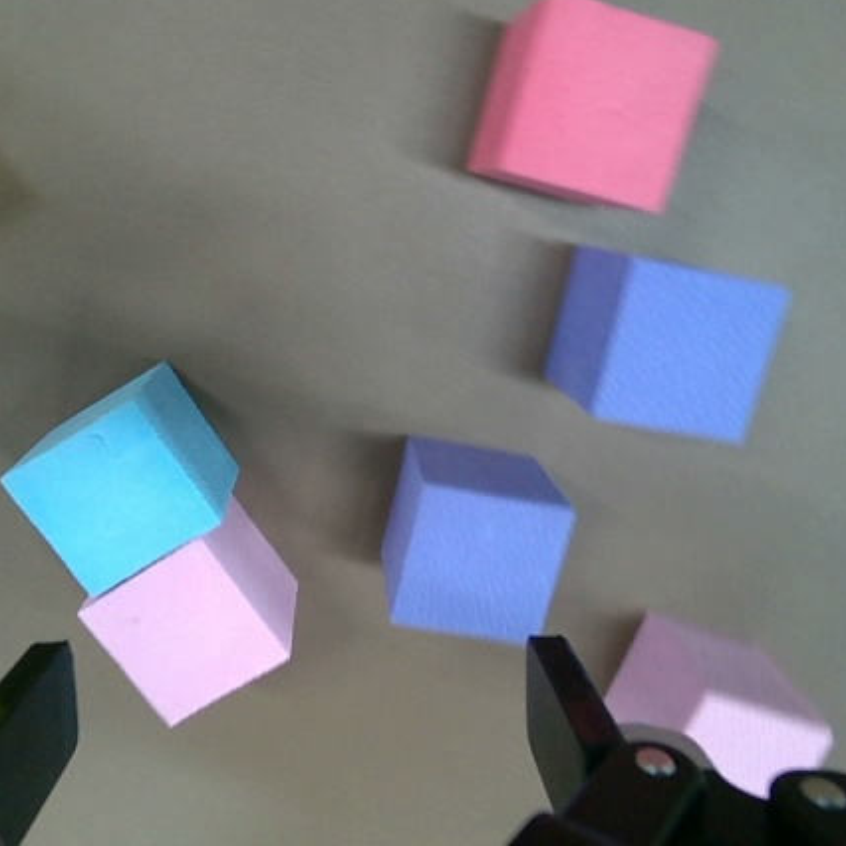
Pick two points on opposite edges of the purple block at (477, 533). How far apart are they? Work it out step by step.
Real span ≈ 7.8 cm
Edges: (460, 633), (493, 451)
Apparent span = √((493 − 460)² + (633 − 451)²) = 185 px
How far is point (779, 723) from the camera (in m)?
0.317
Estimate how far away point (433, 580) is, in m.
0.299
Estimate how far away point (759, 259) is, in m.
0.331
